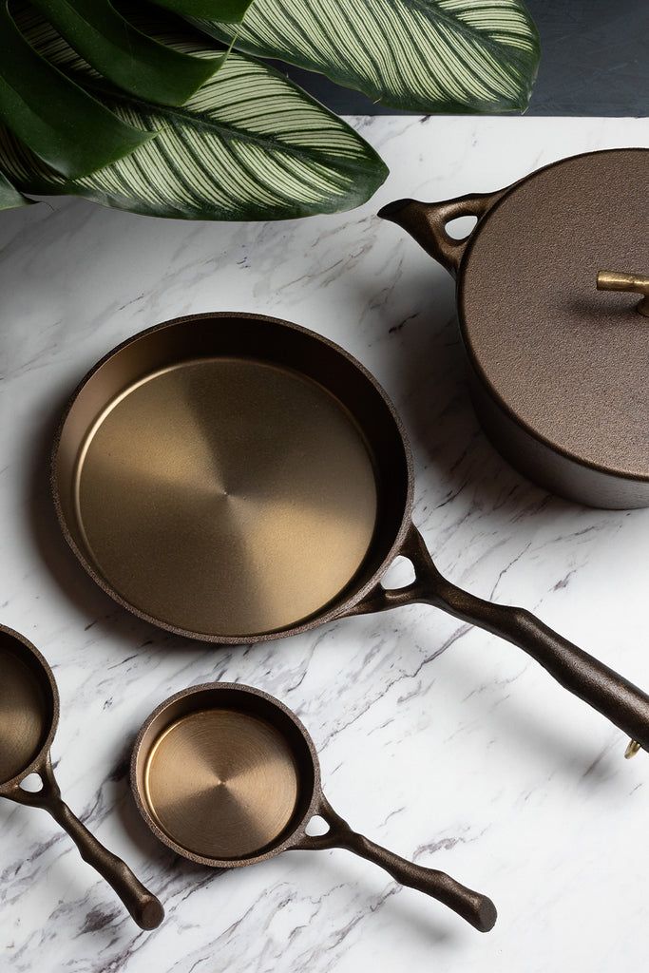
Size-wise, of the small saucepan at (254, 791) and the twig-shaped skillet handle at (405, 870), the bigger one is the small saucepan.
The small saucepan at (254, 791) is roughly 11 cm across.
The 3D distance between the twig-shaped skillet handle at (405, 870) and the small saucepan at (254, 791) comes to 11 cm.
